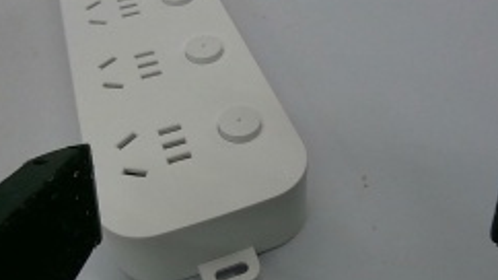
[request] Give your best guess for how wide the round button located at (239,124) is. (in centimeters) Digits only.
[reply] 1.3
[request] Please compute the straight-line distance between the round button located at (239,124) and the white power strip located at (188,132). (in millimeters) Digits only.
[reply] 17
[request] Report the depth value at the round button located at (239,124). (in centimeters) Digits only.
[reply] 14.6
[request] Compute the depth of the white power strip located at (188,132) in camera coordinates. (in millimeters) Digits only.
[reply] 148
